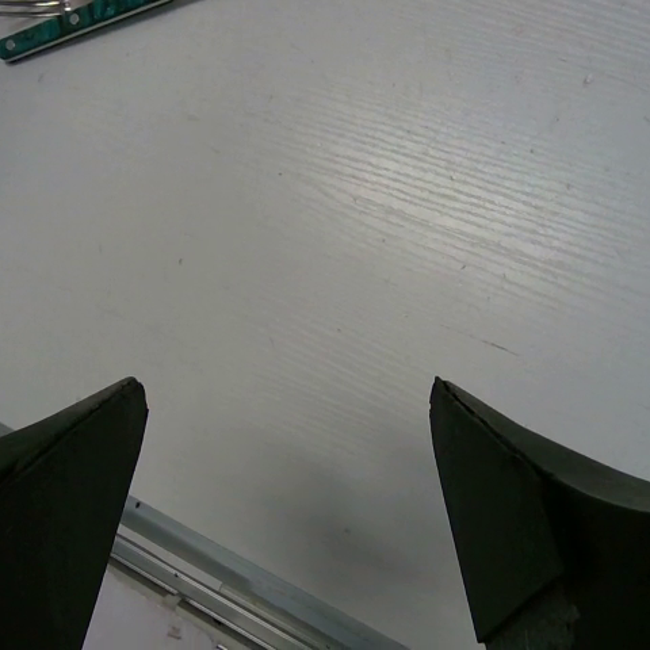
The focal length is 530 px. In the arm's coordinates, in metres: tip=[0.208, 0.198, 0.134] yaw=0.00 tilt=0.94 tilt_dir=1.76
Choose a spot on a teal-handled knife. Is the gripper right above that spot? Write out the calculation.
Teal-handled knife: pixel (12, 48)
Going straight down, the gripper lands at: (359, 373)
Offset right in the picture ≈ -0.203 m
Offset up in the picture ≈ 0.190 m
Picture right, in the arm's axes = (cos(yaw), sin(yaw)) = (cos(0.00), sin(0.00)) = (1.000, 0.000)
Picture up, in the arm's axes = (-sin(yaw), cos(yaw)) = (0.000, 1.000)
Move = offset right * picture right + offset up * picture up = -0.203 * (1.000, 0.000) + 0.190 * (0.000, 1.000) = (-0.203, 0.190) m
New position = tip + move = (0.208, 0.198) + (-0.203, 0.190) = (0.005, 0.388) m
Distance to move = sqrt((-0.203)^2 + 0.190^2) = 0.278 m
Lined up (within 0.02 m)? 0.278 >= 0.02, so no
